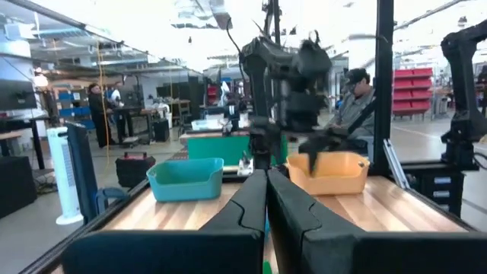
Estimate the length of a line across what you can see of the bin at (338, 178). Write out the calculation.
Actual size ~ 19.1 cm
Opposite edges: (289, 175), (366, 172)
Size in the image = sqrt((366 - 289)**2 + (175 - 172)**2) = 77 px
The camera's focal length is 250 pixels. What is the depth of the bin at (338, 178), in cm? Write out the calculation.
Depth = focal length * actual size / size in the image = 250 * 19.1 / 77 = 62.0 cm
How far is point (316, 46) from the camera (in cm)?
44.6
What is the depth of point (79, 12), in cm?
392.1
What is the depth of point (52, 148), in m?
2.30
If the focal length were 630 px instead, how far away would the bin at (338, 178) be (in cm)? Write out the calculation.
Depth = focal length * actual size / size in the image = 630 * 19.1 / 77 = 156.3 cm
